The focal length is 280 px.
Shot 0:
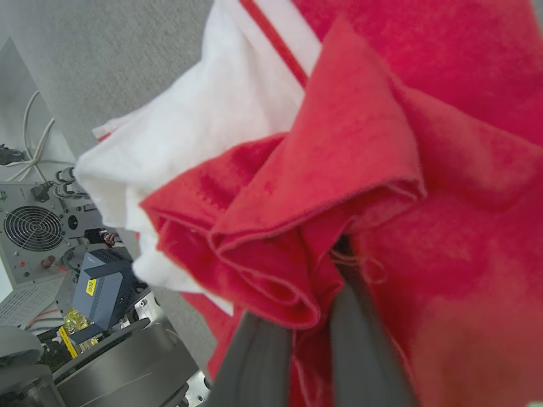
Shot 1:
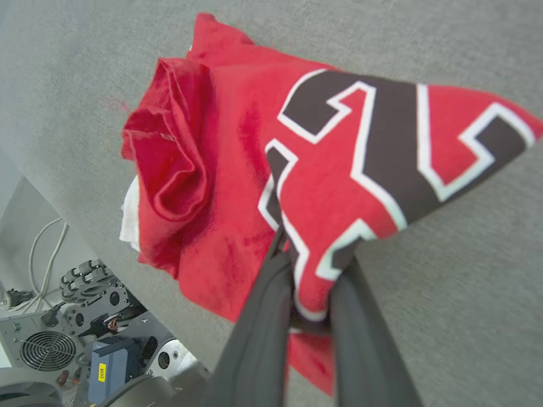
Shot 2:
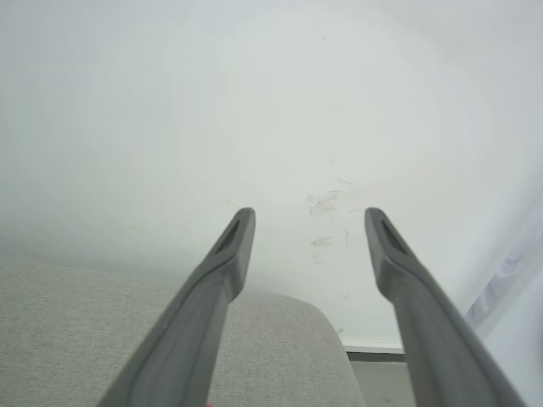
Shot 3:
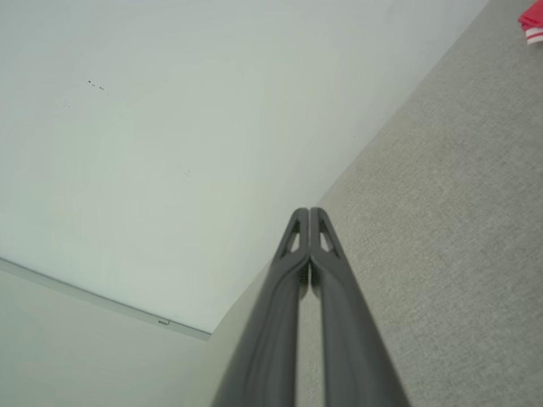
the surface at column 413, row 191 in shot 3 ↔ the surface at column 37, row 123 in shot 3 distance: 89.6 centimeters
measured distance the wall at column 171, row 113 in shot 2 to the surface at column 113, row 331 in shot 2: 32.8 centimeters
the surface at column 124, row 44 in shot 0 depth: 15.9 centimeters
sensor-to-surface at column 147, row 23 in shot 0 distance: 15.0 centimeters
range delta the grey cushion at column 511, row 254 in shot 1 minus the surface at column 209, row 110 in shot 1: -5.3 centimeters
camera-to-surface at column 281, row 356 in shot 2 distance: 34.0 centimeters
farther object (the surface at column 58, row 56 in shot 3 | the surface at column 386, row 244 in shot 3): The surface at column 58, row 56 in shot 3
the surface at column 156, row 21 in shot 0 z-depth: 14.6 centimeters
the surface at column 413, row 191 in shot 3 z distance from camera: 25.9 centimeters
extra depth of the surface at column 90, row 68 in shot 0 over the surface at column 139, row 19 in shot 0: 2.7 centimeters
